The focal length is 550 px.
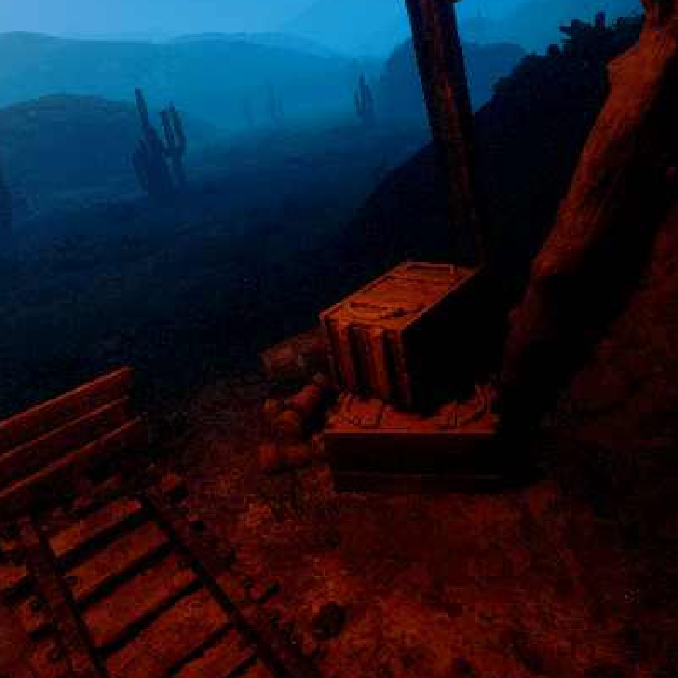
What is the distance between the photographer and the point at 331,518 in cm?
352

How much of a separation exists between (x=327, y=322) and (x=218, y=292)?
534cm

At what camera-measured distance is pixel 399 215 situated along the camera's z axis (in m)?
7.13

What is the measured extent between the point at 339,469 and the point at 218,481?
1.11 meters

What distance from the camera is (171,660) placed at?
9.36 ft

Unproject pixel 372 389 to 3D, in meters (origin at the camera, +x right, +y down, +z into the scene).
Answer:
(0.22, 0.31, 3.66)

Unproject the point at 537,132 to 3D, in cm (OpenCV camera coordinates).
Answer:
(214, -224, 565)

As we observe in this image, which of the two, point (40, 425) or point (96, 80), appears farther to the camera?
point (96, 80)

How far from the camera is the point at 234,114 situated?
6959 cm

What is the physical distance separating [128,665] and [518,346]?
2.76 m

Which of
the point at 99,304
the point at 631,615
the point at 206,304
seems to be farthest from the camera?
the point at 99,304

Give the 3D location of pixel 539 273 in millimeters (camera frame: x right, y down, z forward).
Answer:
(1142, -387, 3090)

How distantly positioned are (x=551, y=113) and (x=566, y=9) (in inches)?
2473

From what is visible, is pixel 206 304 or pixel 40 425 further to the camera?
pixel 206 304

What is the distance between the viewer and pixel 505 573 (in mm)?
2980

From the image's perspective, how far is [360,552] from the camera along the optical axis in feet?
10.7

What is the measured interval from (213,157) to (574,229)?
29.8m

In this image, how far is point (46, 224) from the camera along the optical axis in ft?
62.1

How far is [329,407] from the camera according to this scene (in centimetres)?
440

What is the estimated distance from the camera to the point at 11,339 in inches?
348

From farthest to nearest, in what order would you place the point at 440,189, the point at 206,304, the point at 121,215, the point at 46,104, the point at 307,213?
1. the point at 46,104
2. the point at 121,215
3. the point at 307,213
4. the point at 206,304
5. the point at 440,189

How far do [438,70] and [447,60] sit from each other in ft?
0.26

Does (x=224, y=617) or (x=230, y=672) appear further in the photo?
(x=224, y=617)
